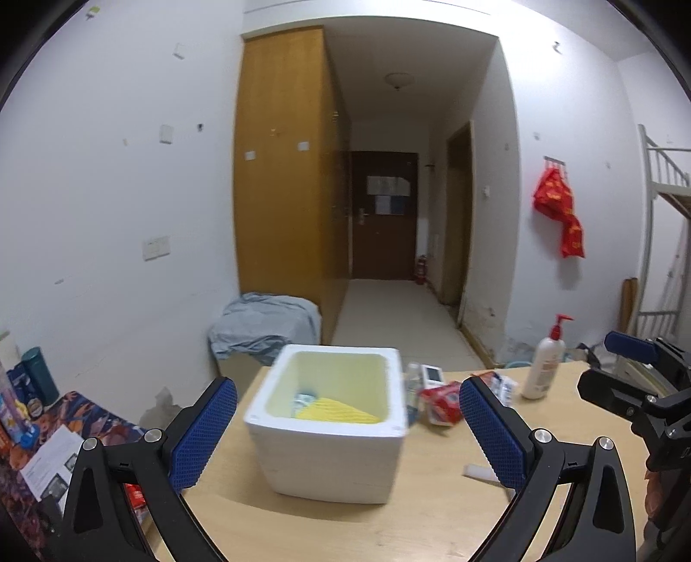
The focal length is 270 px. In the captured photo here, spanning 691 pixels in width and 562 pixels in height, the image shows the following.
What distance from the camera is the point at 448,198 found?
2.758 meters

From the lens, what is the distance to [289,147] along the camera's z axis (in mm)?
1437

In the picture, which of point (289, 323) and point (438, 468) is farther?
point (289, 323)

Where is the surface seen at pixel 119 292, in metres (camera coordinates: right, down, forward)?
(-0.850, -0.032, 0.725)

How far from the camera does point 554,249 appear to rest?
1379 mm

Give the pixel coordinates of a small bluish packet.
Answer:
[304,397]

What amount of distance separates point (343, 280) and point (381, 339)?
99.1 cm

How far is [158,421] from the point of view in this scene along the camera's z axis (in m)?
0.887

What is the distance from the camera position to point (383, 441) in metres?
0.239

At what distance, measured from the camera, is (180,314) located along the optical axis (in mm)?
1126

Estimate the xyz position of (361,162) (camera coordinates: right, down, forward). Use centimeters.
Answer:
(22.3, -212.7, 369.1)

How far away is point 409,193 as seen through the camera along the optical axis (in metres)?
3.784

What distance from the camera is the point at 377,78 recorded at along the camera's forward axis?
6.693ft

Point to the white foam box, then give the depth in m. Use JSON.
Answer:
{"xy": [332, 427], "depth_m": 0.250}

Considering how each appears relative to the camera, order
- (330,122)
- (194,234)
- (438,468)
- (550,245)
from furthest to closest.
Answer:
1. (330,122)
2. (550,245)
3. (194,234)
4. (438,468)

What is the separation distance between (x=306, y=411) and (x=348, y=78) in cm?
299.8

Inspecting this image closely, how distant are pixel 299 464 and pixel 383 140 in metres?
4.263

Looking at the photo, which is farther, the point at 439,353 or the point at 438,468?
the point at 439,353

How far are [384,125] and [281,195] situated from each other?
297.6 centimetres
